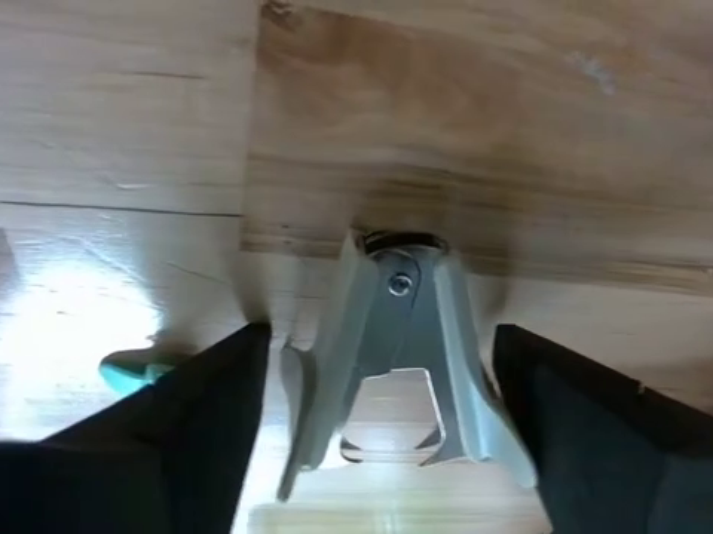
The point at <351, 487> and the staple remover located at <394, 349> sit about 10.8 cm from each other.
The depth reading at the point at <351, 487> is 17.5 cm.
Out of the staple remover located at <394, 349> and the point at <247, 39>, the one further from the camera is the staple remover located at <394, 349>.
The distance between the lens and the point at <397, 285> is 8.5 cm.
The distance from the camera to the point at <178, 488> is 5.8 cm.
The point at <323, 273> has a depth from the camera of 9.1 cm.
